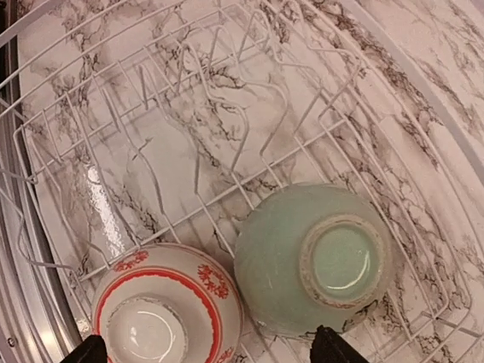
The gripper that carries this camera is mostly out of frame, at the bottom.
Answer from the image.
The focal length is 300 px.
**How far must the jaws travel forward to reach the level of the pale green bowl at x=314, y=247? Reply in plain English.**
Only counting the approach direction, the pale green bowl is forward of the fingertip plane by 6.4 centimeters.

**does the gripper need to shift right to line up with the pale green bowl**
Yes

